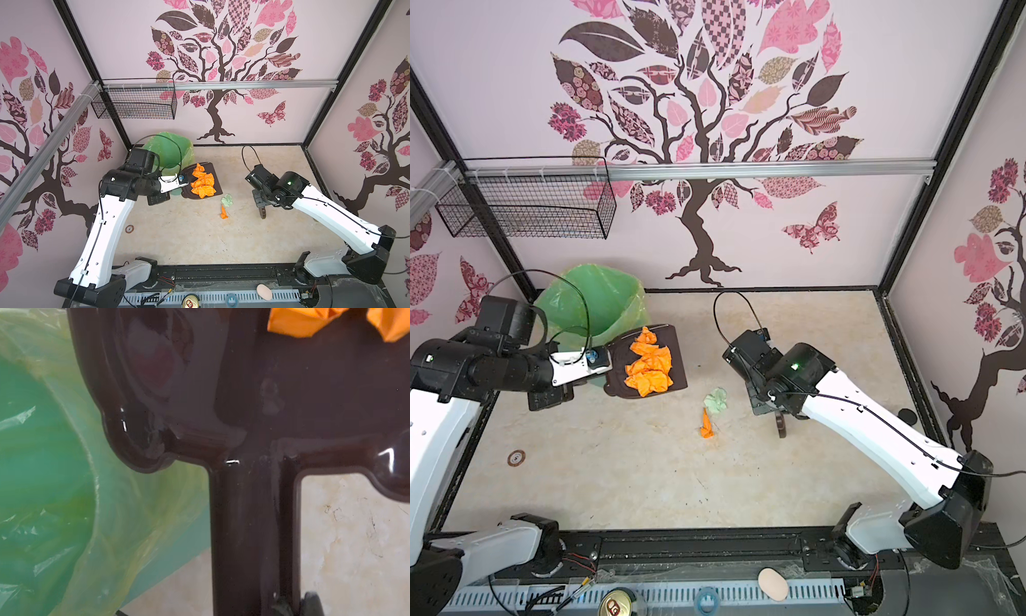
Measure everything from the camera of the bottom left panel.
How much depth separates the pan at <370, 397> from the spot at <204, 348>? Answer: 2.9 centimeters
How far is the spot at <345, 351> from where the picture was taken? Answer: 7.7 centimeters
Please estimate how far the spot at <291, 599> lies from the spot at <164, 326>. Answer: 9.3 centimeters
